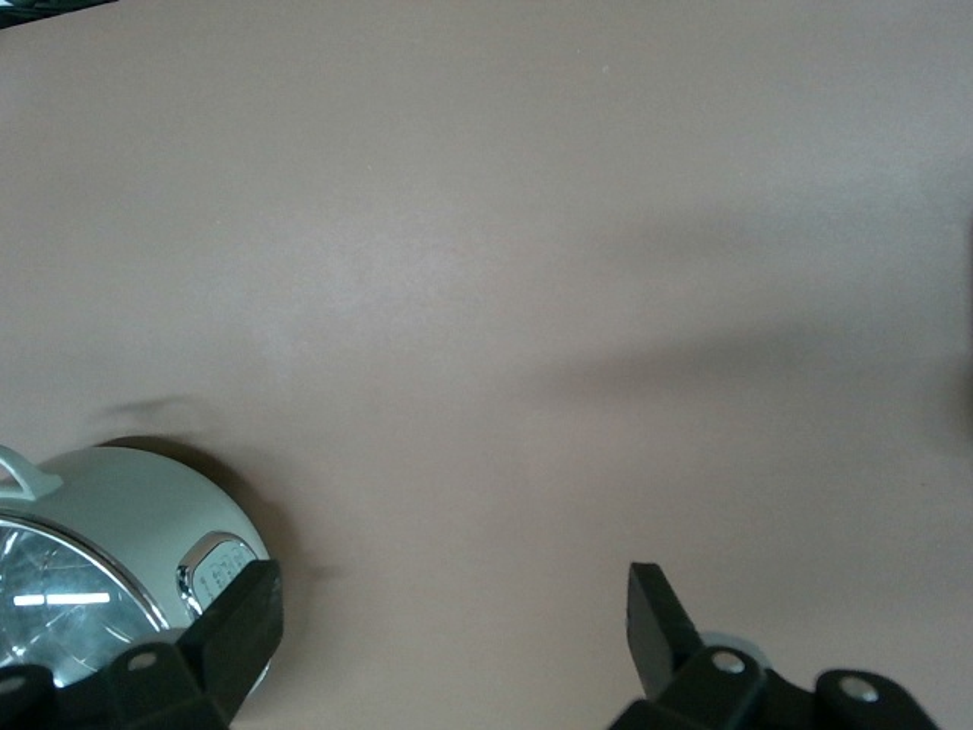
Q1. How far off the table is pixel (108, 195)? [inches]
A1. 0.0

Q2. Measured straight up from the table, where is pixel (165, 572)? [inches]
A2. 4.5

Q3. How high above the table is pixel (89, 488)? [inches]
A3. 3.6

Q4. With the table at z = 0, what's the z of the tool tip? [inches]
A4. 11.2

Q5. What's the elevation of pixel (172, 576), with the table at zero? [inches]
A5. 4.4

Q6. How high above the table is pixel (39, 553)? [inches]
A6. 3.2

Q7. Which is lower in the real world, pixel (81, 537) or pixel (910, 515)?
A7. pixel (910, 515)

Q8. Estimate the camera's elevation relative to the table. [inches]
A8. 17.1

